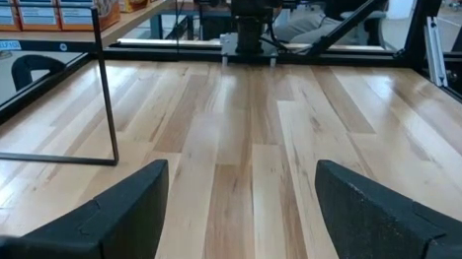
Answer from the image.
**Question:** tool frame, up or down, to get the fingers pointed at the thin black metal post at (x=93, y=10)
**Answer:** Shift up.

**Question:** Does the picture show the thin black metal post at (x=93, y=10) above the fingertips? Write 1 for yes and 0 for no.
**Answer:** 1.

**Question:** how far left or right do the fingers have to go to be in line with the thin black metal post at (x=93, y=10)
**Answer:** 12.9 cm to the left, roughly.

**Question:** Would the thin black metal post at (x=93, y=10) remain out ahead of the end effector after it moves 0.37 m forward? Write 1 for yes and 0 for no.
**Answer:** 0

